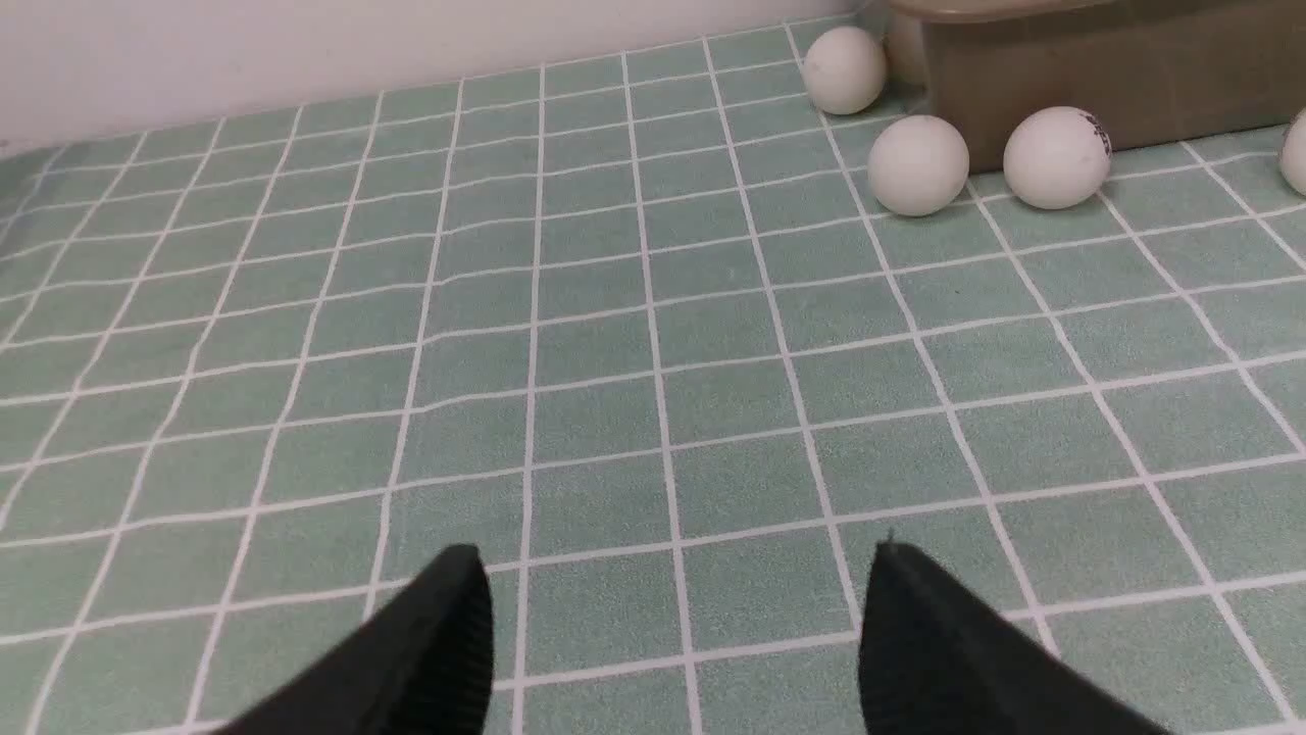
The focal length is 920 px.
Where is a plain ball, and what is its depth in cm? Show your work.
Position in the image: (1058, 144)
Edges: (1029, 117), (1084, 200)
Apparent span = sqrt((1084 - 1029)^2 + (200 - 117)^2) = 100 px
Actual span ≈ 3.8 cm
Distance from the camera = focal length * actual span / apparent span = 920 * 3.8 / 100 = 35.0 cm
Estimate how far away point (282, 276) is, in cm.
41.5
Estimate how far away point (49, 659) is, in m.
0.28
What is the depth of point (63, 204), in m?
0.49
